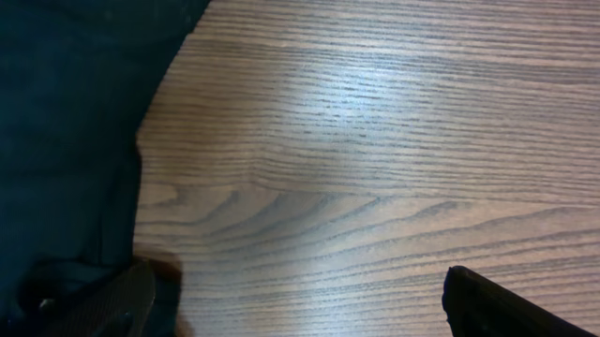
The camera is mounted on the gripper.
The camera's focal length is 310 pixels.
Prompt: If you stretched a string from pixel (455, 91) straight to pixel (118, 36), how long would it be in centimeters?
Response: It comes to 20.0 centimetres.

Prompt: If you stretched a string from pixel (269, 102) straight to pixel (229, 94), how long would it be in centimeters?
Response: It comes to 2.5 centimetres.

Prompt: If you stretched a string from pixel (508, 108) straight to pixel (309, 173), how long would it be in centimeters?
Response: It comes to 13.5 centimetres.

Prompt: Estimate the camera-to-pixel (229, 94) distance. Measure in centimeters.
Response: Estimated at 18.5 centimetres.

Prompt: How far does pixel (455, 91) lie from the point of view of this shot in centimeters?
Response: Looks like 19.0 centimetres.

